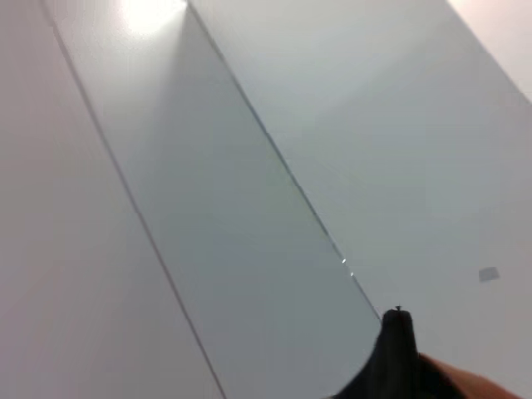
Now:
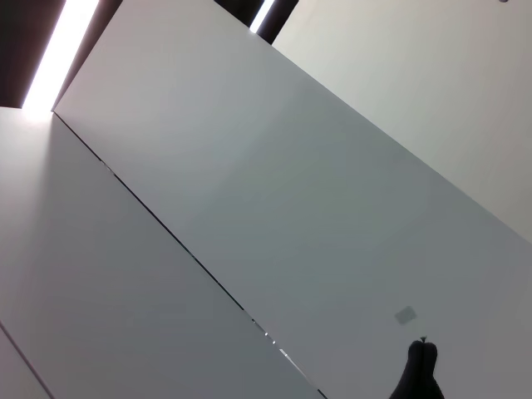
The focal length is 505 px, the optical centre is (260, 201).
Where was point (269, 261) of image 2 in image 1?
[364, 192]
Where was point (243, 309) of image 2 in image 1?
[326, 231]
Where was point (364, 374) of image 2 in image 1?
[430, 317]
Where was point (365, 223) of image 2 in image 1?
[472, 177]
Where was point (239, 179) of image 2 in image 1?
[354, 107]
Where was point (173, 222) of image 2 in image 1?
[278, 135]
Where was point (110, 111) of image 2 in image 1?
[241, 14]
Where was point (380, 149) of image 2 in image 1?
[510, 106]
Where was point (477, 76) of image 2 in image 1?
out of view
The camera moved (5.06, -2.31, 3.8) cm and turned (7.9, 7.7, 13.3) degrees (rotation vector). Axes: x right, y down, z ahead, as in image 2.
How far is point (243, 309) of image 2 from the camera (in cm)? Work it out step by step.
Same point in image 1: (326, 231)
Lens distortion: small
Without the rotation = (326, 231) rotated by (-7.9, -7.7, -13.3) degrees = (272, 292)
Parallax in x = 272 - 243 = 29 px
Pixels from centre = 272 - 260 = 12 px
Depth = (focal length * move right - pixels from centre * move ahead) / parallax = (505 * 5.06 - 12 * 3.8) / 29 = (2555.3 - 45.6) / 29 = 2509.7 / 29 = 86.5 cm
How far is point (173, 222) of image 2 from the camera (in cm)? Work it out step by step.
Same point in image 1: (278, 135)
Lens distortion: small
Without the rotation = (278, 135) rotated by (-7.9, -7.7, -13.3) degrees = (203, 210)
Parallax in x = 203 - 173 = 30 px
Pixels from centre = 203 - 260 = -57 px
Depth = (focal length * move right - pixels from centre * move ahead) / parallax = (505 * 5.06 - (-57) * 3.8) / 30 = (2555.3 - (-216.6)) / 30 = 2771.9 / 30 = 92.4 cm
